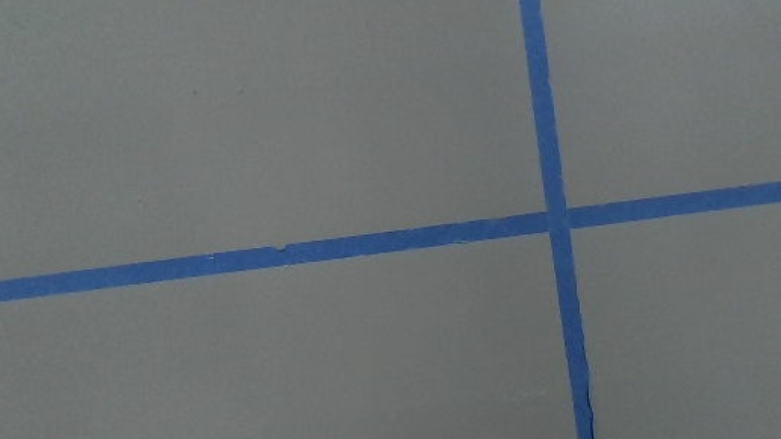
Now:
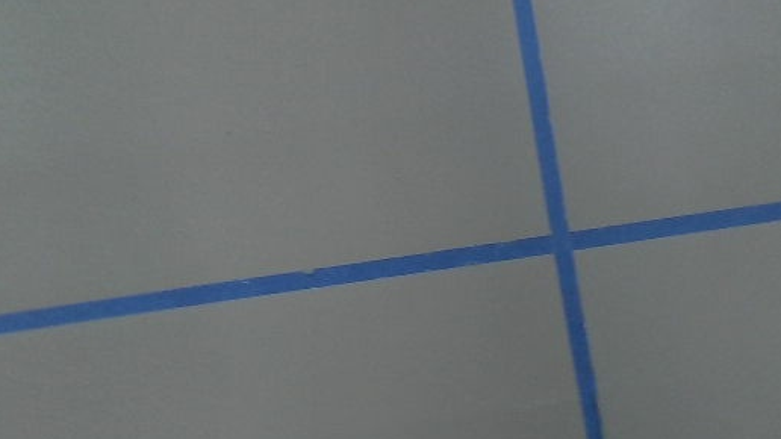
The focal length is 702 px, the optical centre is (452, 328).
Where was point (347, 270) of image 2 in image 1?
[323, 244]
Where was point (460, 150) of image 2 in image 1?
[450, 116]
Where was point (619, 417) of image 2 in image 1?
[614, 412]
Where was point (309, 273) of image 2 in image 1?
[282, 247]
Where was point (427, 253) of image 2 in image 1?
[411, 228]
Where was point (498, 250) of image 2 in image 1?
[488, 227]
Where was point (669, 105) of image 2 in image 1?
[683, 70]
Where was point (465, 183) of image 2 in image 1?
[454, 153]
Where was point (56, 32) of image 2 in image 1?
out of view
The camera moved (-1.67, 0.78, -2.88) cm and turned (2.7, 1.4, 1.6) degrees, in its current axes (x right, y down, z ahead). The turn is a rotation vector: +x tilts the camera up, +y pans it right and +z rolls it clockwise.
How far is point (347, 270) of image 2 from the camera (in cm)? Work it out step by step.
Match in image 1: (323, 244)
Lens distortion: small
Without the rotation = (323, 244) rotated by (-2.7, -1.4, -1.6) degrees = (304, 281)
Disparity in x = 304 − 347 = -43 px
Pixels from centre = 304 − 452 = -148 px
Depth = (focal length × move right − pixels from centre × move ahead) / disparity = (702 × (-1.67) − (-148) × (-2.88)) / (-43) = (-1172.34 − 426.24) / (-43) = -1598.58 / (-43) = 37.2 cm
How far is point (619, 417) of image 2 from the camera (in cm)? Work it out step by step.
Match in image 1: (614, 412)
Lens distortion: small
Without the rotation = (614, 412) rotated by (-2.7, -1.4, -1.6) degrees = (600, 441)
Disparity in y = 441 − 417 = 24 px
Pixels from centre = 441 − 328 = 113 px
Depth = (focal length × move down − pixels from centre × move ahead) / disparity = (702 × 0.78 − 113 × (-2.88)) / 24 = (547.56 − (-325.44)) / 24 = 873 / 24 = 36.4 cm
